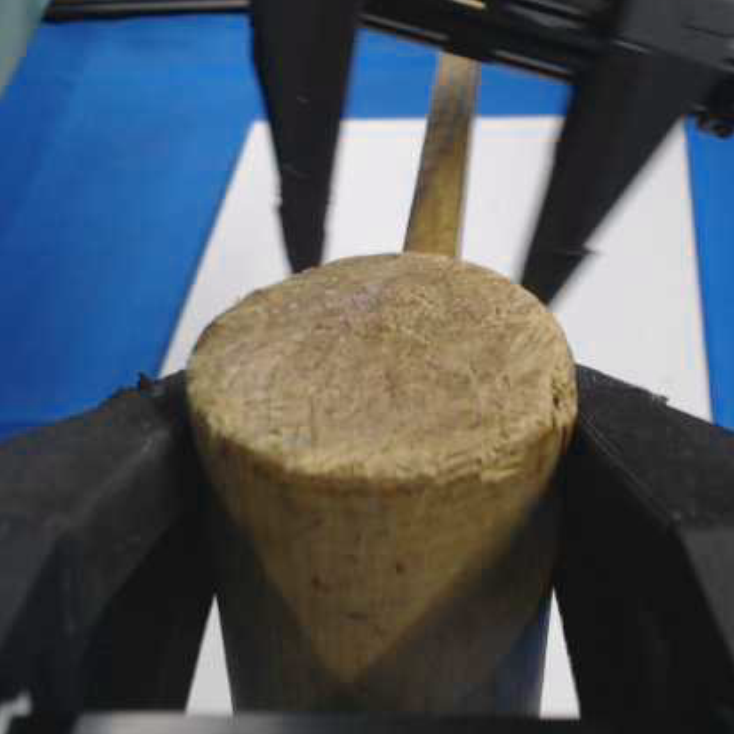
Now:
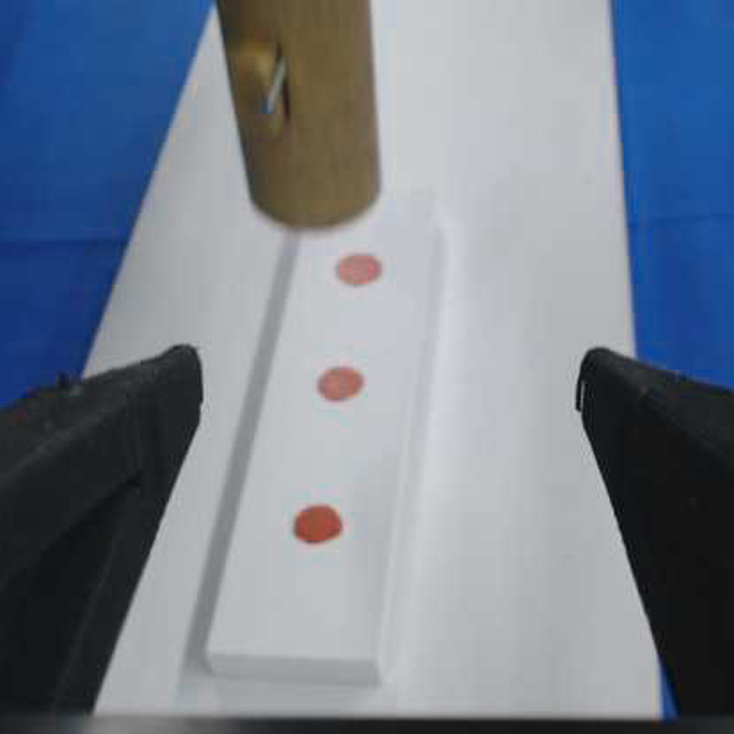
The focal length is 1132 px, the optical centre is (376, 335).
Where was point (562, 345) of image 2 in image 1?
hidden
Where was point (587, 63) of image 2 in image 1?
[662, 226]
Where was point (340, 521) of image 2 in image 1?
out of view
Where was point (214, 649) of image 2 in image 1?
out of view
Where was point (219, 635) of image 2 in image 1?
out of view
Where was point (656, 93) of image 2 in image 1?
out of view
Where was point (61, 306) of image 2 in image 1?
hidden
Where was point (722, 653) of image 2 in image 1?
on the gripper
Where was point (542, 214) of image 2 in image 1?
hidden
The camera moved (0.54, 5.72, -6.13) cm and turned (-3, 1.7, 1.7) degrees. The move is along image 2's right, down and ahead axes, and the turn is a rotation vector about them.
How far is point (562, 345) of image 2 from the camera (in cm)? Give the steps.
Same point in image 1: hidden, so can't triangulate
Depth by eye ≈ 44.2 cm
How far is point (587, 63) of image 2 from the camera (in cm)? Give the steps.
Same point in image 1: (662, 226)
Lens distortion: small
Corrected for the turn = (662, 226) rotated by (3, -1.7, -1.7) degrees = (624, 159)
Parallax in y = 159 - 63 = 96 px
Pixels from centre = 159 - 335 = -176 px
Depth = (focal length * move down - pixels from centre * move ahead) / parallax = (1132 * 5.72 - (-176) * (-6.13)) / 96 = (6475.04 - 1078.88) / 96 = 5396.16 / 96 = 56.2 cm
